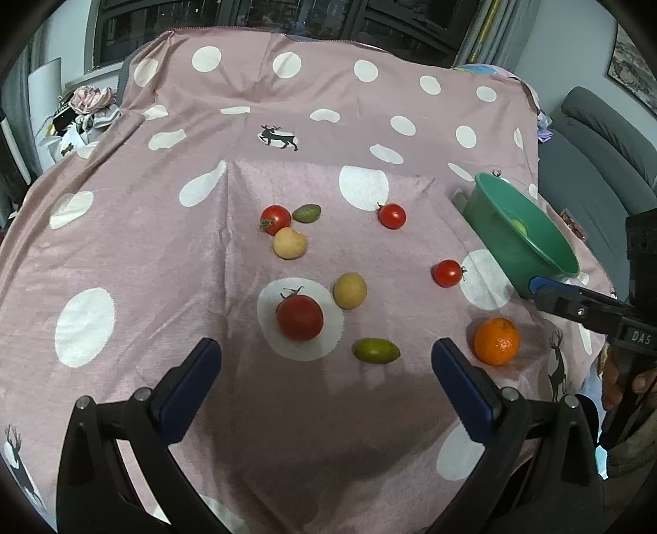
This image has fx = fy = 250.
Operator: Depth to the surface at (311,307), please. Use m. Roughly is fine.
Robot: Around 0.16 metres.
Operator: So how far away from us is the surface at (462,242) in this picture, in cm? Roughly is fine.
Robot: Around 26 centimetres.
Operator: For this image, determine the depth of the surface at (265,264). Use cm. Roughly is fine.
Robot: Around 20 centimetres.
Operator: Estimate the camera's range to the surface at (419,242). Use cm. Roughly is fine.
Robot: Around 27 centimetres.
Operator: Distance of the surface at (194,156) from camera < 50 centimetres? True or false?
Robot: True.
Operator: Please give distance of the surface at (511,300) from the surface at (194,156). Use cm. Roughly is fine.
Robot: Around 42 centimetres.
